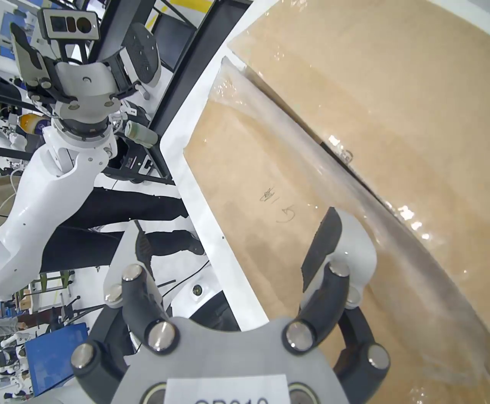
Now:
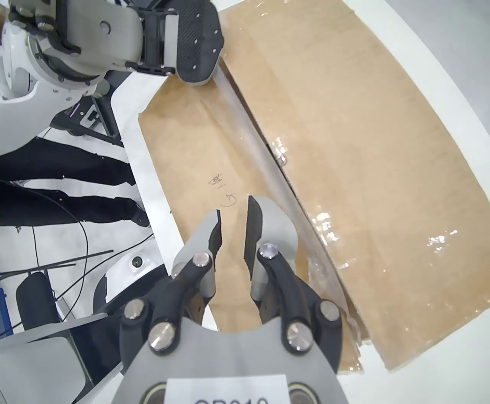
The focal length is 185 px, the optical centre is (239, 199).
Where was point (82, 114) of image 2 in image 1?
[139, 164]
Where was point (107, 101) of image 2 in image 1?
[157, 148]
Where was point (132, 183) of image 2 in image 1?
[185, 215]
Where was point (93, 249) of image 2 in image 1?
[159, 280]
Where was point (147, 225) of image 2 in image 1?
[202, 253]
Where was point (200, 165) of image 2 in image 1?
[248, 184]
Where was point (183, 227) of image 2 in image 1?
[241, 251]
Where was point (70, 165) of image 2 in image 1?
[134, 208]
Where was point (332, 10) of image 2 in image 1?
out of view
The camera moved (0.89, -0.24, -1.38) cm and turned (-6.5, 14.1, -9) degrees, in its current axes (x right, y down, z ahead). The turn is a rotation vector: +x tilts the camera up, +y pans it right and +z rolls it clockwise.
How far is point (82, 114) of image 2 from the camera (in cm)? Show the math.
Match in image 1: (139, 164)
Lens distortion: too large to triangulate
Depth by eye ≈ 108.1 cm
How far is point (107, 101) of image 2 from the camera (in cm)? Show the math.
Match in image 1: (157, 148)
Lens distortion: too large to triangulate
Depth by eye ≈ 75.6 cm
